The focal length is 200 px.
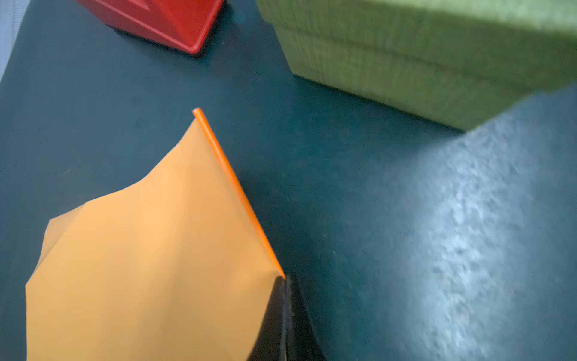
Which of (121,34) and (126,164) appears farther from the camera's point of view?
(121,34)

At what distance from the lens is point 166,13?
15.3cm

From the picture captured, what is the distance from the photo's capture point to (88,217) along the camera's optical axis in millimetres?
178

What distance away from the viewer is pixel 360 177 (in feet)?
0.447

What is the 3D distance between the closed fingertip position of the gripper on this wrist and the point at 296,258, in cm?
4.7

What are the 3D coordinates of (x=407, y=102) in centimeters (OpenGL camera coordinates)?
(7.3, 4.0, -12.0)

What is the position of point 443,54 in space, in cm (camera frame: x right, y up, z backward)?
(6.2, 4.4, -7.9)

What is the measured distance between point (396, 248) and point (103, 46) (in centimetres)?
34.9

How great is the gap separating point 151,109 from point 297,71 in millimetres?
149

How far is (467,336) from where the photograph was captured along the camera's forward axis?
11.0cm

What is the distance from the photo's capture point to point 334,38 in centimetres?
10.0

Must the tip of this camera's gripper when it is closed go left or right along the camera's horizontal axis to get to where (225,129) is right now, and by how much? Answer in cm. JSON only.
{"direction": "left", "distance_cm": 5.0}

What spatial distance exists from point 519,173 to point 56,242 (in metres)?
0.339

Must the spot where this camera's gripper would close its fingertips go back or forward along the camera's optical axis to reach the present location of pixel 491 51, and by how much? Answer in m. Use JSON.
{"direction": "back", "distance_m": 0.025}

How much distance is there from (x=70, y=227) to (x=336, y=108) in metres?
0.243

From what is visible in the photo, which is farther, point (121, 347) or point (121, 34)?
point (121, 34)

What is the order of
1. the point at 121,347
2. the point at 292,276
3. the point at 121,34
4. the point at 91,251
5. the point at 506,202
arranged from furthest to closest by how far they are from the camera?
the point at 121,34 → the point at 91,251 → the point at 121,347 → the point at 506,202 → the point at 292,276

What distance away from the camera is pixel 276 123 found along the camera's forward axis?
15.9cm

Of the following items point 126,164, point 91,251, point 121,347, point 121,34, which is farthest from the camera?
point 121,34

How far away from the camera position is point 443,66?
0.277 feet

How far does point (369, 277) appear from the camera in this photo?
12.6 centimetres

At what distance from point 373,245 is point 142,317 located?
0.170 m

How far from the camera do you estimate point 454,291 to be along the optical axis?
114mm

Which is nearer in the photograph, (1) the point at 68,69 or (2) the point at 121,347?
(2) the point at 121,347

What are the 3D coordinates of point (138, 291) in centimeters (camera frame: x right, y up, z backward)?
(-11.1, -8.3, -15.3)

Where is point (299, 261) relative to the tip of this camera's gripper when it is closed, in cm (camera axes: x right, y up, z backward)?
(1.0, -0.6, -4.5)

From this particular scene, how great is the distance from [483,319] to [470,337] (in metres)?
0.012
